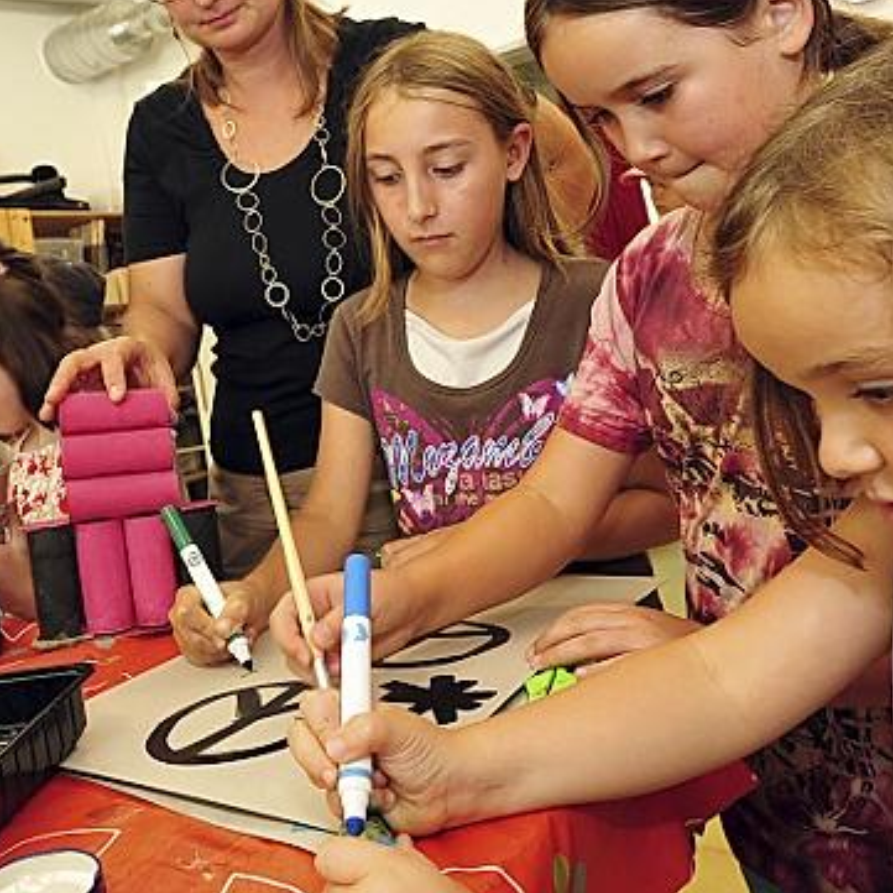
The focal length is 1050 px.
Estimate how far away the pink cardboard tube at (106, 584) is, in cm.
115.6
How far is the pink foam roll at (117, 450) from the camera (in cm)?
115.3
